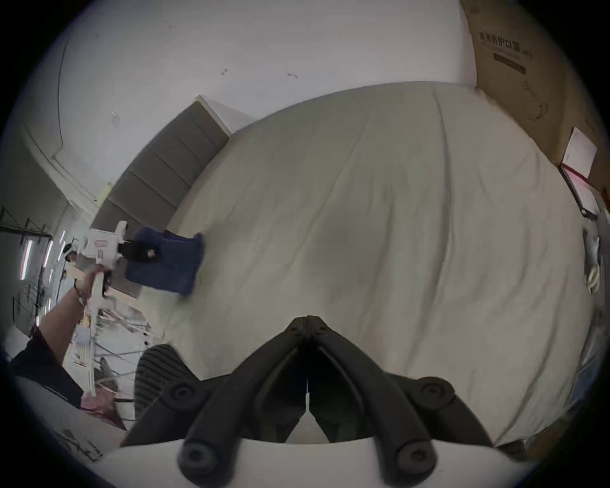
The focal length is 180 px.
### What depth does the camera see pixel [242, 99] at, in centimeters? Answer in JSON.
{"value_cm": 81.0}

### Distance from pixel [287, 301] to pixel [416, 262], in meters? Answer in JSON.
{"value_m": 0.204}

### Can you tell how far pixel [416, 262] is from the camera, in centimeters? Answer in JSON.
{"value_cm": 22.3}

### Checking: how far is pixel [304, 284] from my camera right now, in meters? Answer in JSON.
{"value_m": 0.281}

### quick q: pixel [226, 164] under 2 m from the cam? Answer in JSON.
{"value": true}

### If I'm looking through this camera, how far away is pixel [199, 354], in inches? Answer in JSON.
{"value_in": 11.6}

